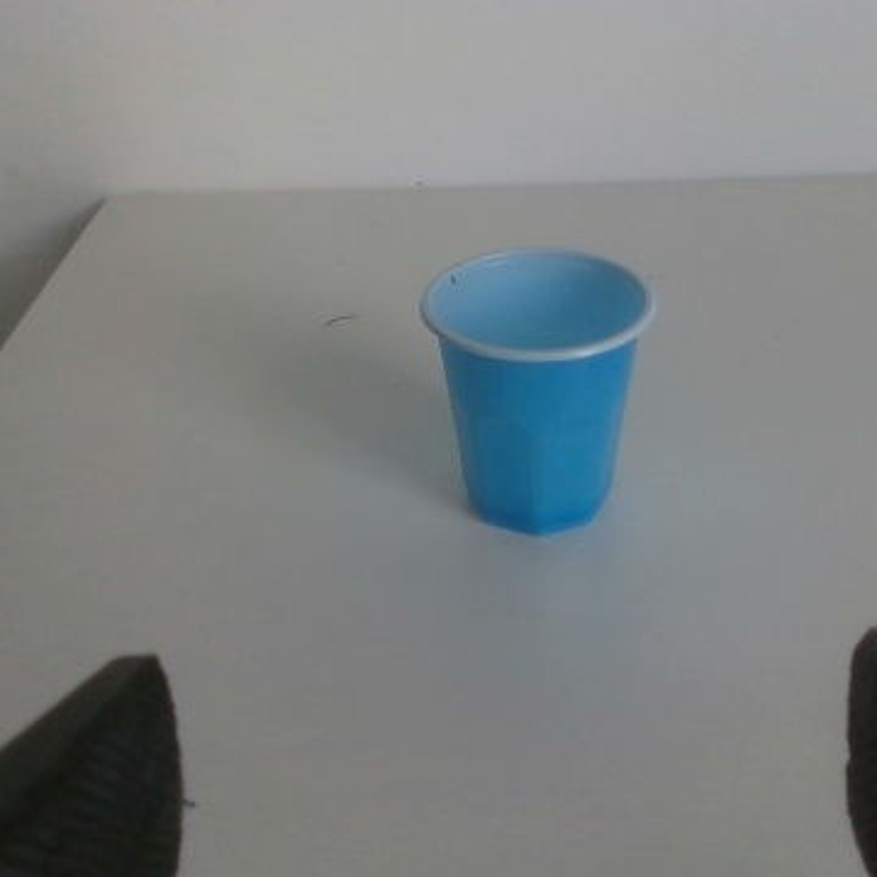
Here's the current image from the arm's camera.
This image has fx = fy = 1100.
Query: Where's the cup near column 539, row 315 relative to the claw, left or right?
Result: right
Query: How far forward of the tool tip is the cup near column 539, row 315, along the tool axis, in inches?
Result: Roughly 11.0 in ahead of the tips.
